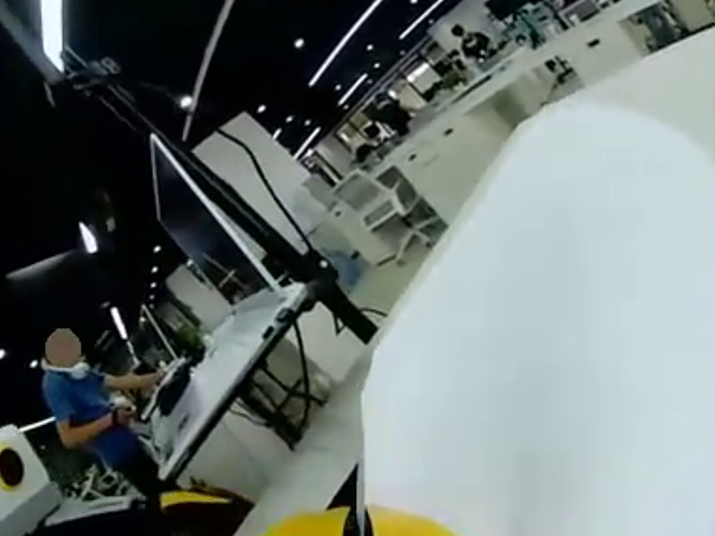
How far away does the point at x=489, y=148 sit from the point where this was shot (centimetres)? It's about 234.1 centimetres away.
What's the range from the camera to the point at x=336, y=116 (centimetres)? About 538.2 centimetres.
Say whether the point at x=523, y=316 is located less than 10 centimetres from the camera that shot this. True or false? false
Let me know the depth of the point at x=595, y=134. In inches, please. 20.2 inches, roughly.
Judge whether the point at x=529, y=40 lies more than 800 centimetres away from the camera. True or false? false
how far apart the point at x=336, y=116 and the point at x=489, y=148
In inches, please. Around 138.6 inches.
